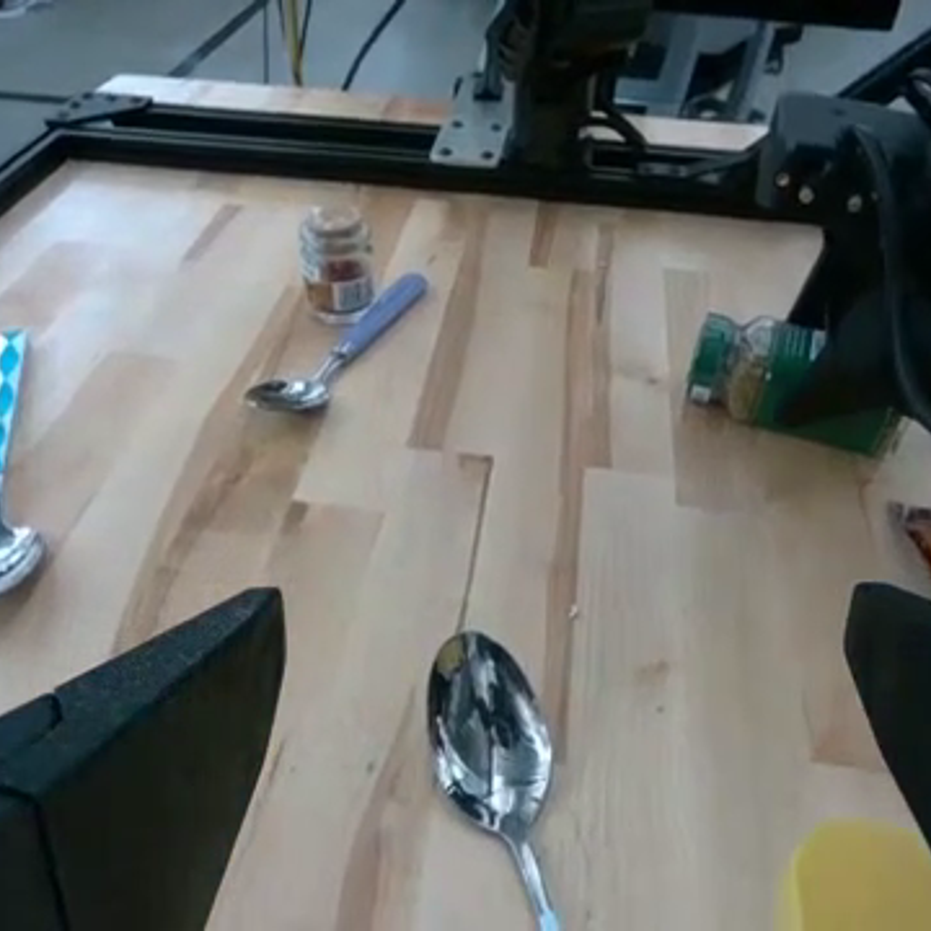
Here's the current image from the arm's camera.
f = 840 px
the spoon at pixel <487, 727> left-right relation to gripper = left
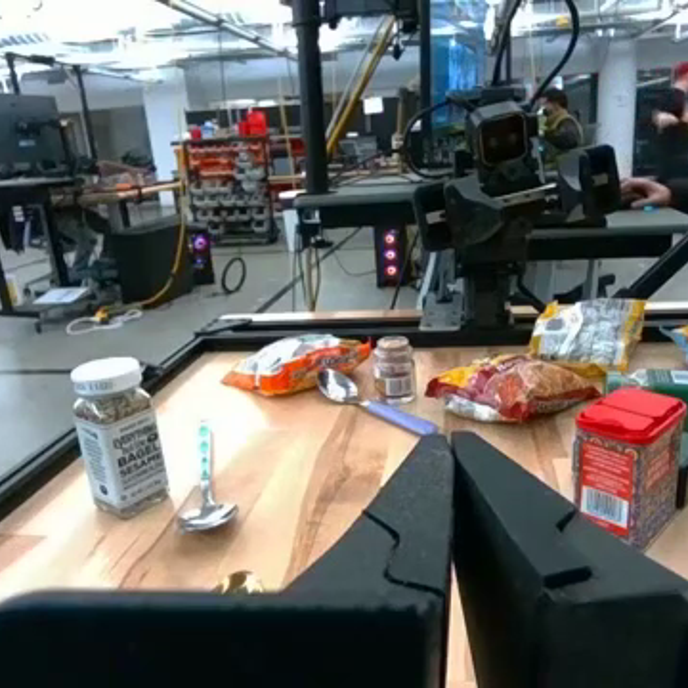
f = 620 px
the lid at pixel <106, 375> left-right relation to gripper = left
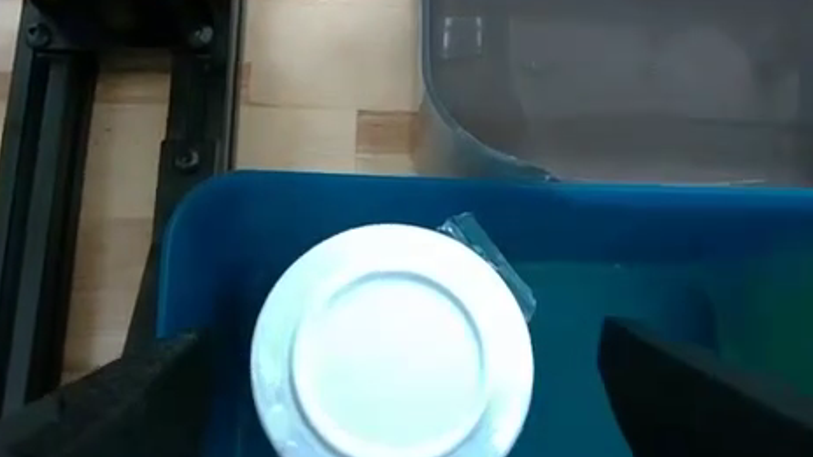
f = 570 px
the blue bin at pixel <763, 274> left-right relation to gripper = right
